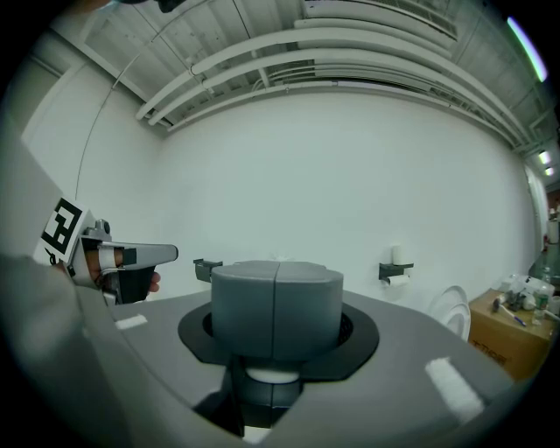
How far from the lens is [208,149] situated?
1001mm

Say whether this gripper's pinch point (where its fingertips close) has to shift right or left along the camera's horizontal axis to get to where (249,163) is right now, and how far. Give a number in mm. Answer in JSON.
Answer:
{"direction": "left", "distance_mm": 209}

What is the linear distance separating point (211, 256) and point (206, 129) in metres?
1.211

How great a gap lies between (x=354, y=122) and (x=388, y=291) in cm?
112.3

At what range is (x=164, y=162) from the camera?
3.848 feet

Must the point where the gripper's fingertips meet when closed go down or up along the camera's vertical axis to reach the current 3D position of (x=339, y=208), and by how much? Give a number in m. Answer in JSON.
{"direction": "up", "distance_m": 0.118}

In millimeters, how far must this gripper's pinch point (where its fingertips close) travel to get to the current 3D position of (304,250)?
637

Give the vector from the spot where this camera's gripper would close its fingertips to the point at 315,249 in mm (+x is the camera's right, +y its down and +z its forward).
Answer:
(199, 110, 597)

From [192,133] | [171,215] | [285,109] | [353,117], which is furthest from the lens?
[192,133]

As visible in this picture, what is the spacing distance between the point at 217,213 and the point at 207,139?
755 mm

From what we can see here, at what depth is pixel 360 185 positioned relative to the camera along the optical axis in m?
0.687

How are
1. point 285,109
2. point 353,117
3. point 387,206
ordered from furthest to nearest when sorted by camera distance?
point 285,109 > point 353,117 > point 387,206

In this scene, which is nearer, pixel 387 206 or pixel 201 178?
pixel 387 206

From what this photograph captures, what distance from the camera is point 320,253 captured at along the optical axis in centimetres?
69.4

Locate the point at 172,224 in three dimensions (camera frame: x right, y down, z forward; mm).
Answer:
(-955, 37, 980)

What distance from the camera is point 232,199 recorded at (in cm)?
86.5

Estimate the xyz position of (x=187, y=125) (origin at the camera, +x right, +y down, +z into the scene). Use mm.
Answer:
(-1104, -1129, 1173)

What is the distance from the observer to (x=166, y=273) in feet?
3.046

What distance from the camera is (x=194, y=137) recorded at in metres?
1.088

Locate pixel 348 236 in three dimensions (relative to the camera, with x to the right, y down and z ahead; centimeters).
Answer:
(37.2, 8.9, 67.1)

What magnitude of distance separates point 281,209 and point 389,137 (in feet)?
3.008

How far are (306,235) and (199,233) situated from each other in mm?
766

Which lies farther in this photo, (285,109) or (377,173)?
(285,109)

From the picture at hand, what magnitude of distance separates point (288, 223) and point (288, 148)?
0.507m

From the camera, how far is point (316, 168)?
76.1cm

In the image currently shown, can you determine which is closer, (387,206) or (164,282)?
(387,206)

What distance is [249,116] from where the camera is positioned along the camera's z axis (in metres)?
0.948
